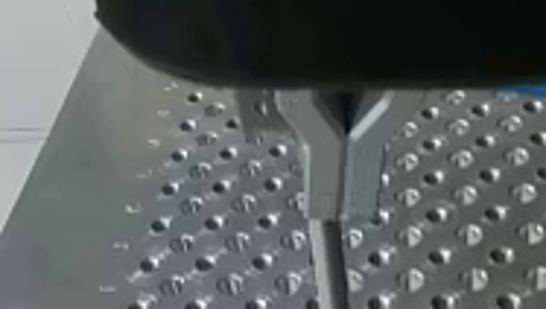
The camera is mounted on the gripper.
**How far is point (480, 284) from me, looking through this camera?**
29.0 centimeters.

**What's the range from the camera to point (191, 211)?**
It's 33.5 centimeters away.

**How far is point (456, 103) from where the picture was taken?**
About 36.0 centimeters from the camera.

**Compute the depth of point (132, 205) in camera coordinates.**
It's roughly 33.9 centimeters from the lens.

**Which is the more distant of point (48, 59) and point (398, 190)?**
Farther: point (48, 59)

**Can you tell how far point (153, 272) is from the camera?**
Depth: 30.9 centimeters.

